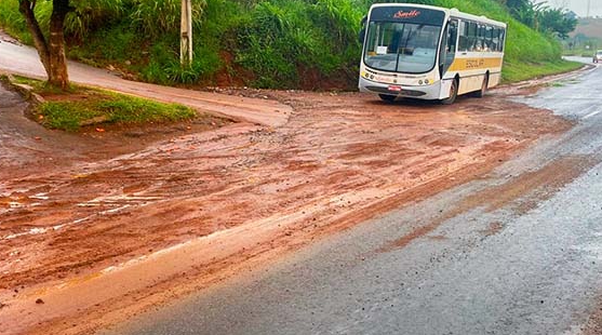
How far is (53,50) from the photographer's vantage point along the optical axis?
13444 mm

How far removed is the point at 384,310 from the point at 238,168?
5.56 m

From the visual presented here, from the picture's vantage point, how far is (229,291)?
5317 millimetres

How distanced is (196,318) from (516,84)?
29274mm

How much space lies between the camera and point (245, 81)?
22.3 m

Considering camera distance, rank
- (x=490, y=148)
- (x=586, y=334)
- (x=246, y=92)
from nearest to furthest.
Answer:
1. (x=586, y=334)
2. (x=490, y=148)
3. (x=246, y=92)

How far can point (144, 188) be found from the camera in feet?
28.6

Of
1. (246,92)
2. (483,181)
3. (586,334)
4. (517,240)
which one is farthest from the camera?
(246,92)

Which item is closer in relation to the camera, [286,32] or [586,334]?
[586,334]

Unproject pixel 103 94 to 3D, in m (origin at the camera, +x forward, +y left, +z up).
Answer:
(14.03, 4.33, 1.60)

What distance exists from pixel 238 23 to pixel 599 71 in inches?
1328

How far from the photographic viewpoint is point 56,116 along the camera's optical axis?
12110mm

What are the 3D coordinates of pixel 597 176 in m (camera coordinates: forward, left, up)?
(9.97, -4.69, -0.15)

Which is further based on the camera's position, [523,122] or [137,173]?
[523,122]

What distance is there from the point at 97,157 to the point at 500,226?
22.1 ft

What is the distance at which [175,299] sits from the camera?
5109 millimetres

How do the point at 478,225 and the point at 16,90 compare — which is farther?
the point at 16,90

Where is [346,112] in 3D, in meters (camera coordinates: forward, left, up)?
(17.54, -1.25, 1.50)

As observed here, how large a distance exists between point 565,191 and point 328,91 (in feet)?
50.5

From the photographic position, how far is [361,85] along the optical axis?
2010 cm

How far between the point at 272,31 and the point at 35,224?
17.9 metres

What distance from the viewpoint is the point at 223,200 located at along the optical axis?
8.21 meters

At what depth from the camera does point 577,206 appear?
8162mm
